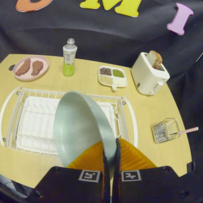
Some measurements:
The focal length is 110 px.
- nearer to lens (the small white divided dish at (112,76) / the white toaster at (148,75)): The white toaster.
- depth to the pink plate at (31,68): 51.7 centimeters.
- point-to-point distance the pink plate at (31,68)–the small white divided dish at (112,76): 47.1 centimeters.
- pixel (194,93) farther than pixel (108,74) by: 13.6 centimeters.
